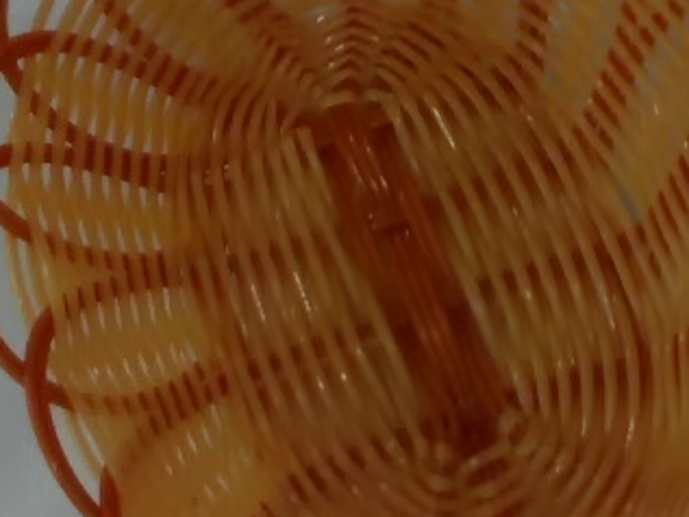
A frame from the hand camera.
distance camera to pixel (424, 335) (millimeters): 238
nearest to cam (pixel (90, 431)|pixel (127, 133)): pixel (90, 431)
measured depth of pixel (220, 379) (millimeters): 240
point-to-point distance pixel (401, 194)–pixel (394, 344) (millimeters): 30
